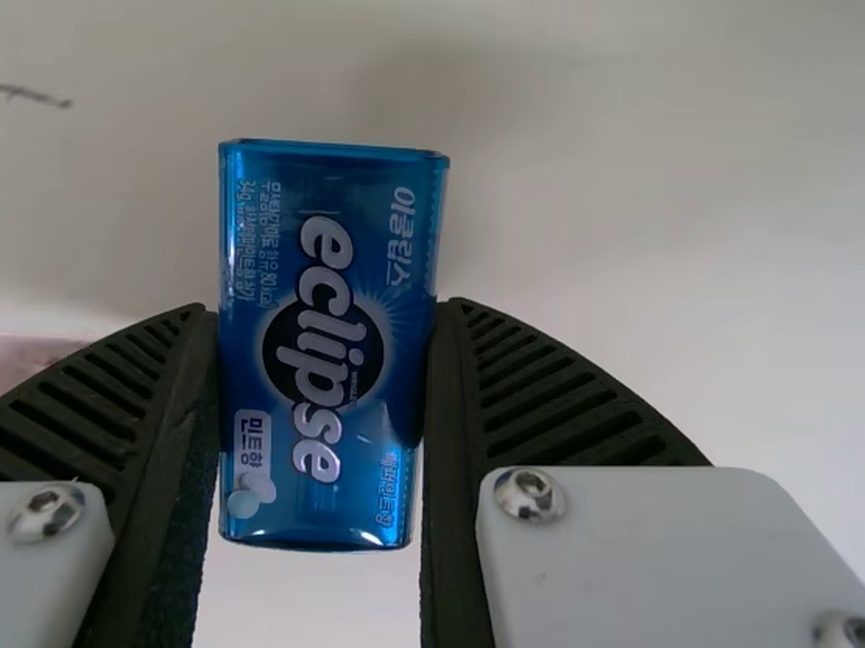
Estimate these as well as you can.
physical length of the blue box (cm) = 7.6
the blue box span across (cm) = 3.7
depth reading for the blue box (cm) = 10.5
